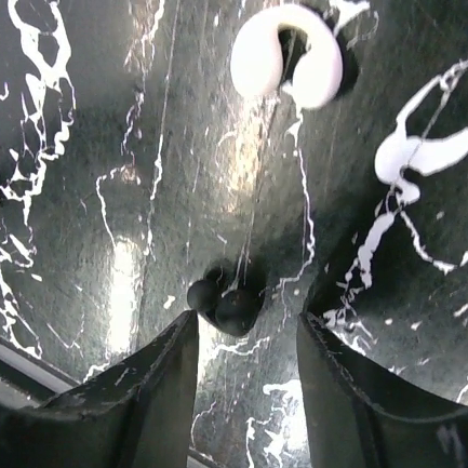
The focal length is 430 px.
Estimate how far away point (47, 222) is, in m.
0.184
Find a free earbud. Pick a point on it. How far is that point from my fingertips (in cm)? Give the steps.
Where the fingertips would meet: pixel (244, 319), depth ≈ 14.9 cm
Free earbud: pixel (256, 56), depth ≈ 10.4 cm
Ahead = object depth - fingertip depth = 10.4 - 14.9 = -4.5 cm
Right of the fingertips ≈ 0.4 cm
Down from the fingertips ≈ -7.1 cm
Straight-line distance = √(ahead² + right² + down²) = √((-4.5)² + 0.4² + (-7.1)²) = 8.4 cm
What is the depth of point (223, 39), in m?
0.117
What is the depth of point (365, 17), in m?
0.101
